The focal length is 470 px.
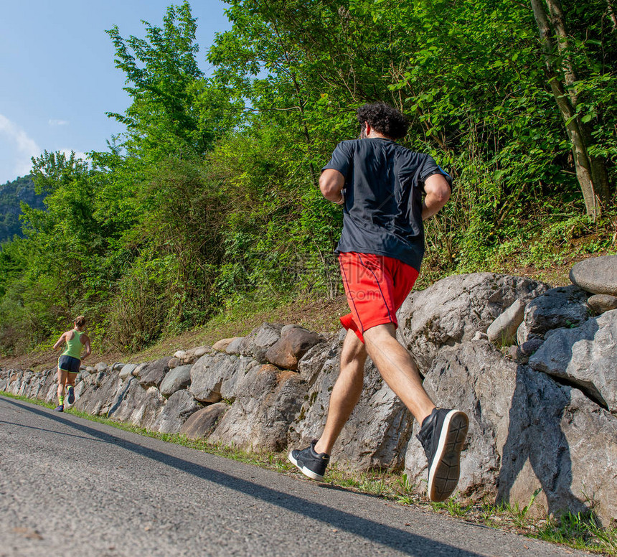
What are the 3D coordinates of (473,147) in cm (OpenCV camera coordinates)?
(219, -174, 627)

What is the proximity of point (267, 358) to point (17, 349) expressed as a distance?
1992cm

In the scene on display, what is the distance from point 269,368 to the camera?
5664 millimetres

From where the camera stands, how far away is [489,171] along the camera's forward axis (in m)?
6.12

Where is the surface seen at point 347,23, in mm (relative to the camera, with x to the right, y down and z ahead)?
(652, -4256, 7871)

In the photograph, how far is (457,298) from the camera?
3936mm

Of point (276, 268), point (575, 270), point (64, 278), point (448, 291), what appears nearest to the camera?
point (575, 270)

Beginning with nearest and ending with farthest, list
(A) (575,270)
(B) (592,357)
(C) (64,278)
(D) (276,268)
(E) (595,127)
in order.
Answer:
(B) (592,357) < (A) (575,270) < (E) (595,127) < (D) (276,268) < (C) (64,278)

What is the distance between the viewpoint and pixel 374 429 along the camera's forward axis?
3666 mm

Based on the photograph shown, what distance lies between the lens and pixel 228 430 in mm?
5535

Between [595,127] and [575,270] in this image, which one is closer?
[575,270]

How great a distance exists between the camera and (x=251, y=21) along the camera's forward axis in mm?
8961

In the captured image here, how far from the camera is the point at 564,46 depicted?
5012mm

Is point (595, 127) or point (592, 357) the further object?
point (595, 127)

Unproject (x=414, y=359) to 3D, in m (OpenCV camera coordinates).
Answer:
(0.93, 0.71, 4.13)

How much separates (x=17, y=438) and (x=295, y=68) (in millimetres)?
7827

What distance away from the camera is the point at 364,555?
4.95ft

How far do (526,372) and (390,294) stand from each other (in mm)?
1099

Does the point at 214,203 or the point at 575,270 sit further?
the point at 214,203

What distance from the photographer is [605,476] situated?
2.34 m

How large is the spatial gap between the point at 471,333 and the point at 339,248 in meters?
1.61

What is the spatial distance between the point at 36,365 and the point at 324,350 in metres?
16.1

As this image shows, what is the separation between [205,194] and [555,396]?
36.9 feet
